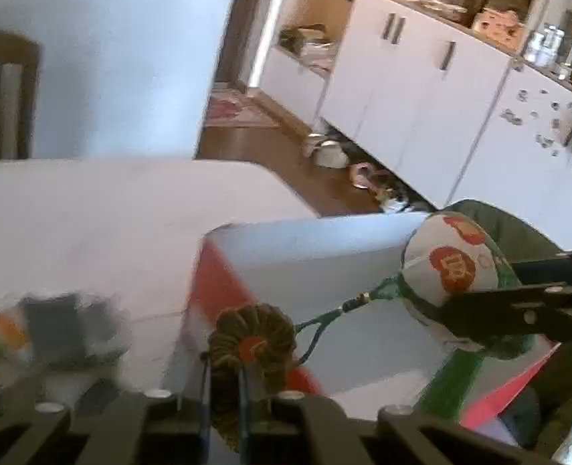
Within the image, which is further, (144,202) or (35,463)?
(144,202)

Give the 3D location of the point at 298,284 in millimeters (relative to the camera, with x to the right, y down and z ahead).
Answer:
(11, 44, 421)

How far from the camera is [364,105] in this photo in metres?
2.78

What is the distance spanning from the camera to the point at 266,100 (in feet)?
10.12

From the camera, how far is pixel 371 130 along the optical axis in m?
2.73

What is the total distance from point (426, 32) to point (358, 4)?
58.2 cm

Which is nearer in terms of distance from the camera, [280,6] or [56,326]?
[56,326]

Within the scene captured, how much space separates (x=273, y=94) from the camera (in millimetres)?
3141

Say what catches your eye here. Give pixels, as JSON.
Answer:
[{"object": "green cord", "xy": [323, 318]}, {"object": "brown ring", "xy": [249, 335]}]

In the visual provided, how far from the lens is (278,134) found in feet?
8.89

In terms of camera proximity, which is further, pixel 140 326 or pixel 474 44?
pixel 474 44

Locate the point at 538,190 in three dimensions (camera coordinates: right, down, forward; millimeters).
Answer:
(1057, -178, 1841)

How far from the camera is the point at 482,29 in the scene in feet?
6.71

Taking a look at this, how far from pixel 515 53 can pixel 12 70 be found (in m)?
1.93

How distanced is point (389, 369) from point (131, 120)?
1032 mm

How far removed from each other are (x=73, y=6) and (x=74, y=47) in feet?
0.35

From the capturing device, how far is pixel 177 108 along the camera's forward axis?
1.29m

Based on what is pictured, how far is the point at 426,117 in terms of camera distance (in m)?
2.36
